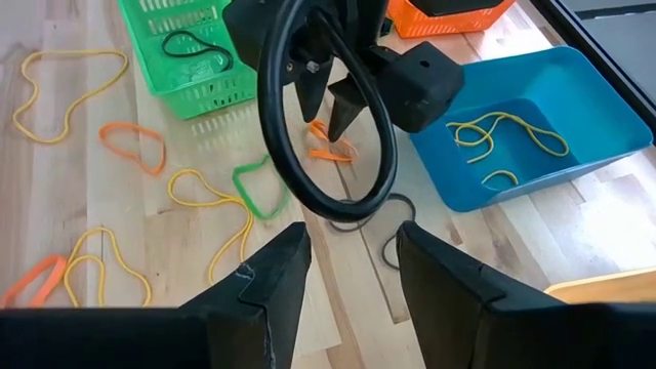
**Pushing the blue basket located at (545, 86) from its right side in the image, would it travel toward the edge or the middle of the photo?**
The middle.

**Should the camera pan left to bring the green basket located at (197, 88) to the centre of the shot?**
Yes.

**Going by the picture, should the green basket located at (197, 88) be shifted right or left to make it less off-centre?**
Right.

